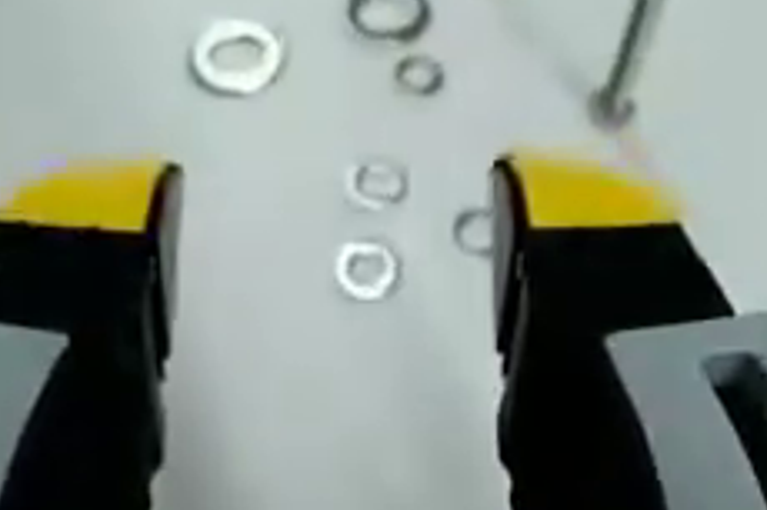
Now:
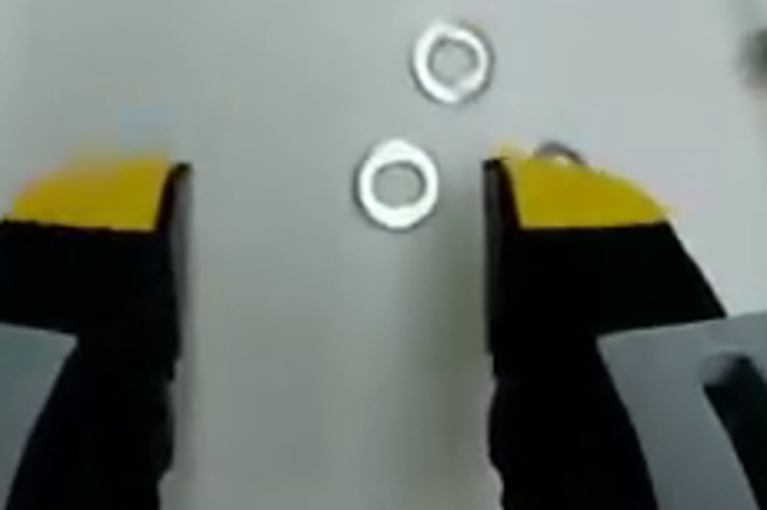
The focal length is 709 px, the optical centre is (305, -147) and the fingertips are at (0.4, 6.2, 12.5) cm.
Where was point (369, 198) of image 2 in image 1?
[346, 281]
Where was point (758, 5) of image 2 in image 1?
[584, 76]
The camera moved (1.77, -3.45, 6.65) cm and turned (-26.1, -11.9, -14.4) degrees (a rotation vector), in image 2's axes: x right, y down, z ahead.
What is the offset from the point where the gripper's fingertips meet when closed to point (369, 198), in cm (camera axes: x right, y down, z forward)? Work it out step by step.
Match in image 1: (346, 281)
Lens distortion: too large to triangulate
Estimated depth ≈ 13.6 cm
Right of the camera ≈ 1.3 cm
Down from the camera ≈ 7.2 cm
From the fingertips = (right, down, depth) - fingertips = (1.3, 7.2, 13.6) - (0.4, 6.2, 12.5) = (0.9, 1.0, 1.1) cm
If I closed now, would that point be between the fingertips? maybe
